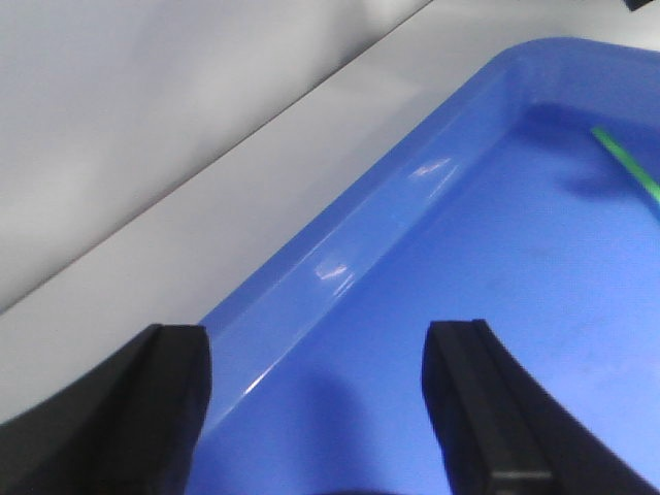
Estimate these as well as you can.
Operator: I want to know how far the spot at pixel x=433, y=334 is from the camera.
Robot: About 10.9cm from the camera.
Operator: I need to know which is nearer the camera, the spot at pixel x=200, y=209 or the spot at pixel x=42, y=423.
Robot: The spot at pixel x=42, y=423 is nearer.
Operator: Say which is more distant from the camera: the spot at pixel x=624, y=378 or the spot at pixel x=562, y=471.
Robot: It's the spot at pixel x=624, y=378.
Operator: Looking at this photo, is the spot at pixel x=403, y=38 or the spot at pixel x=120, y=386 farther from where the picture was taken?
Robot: My answer is the spot at pixel x=403, y=38.
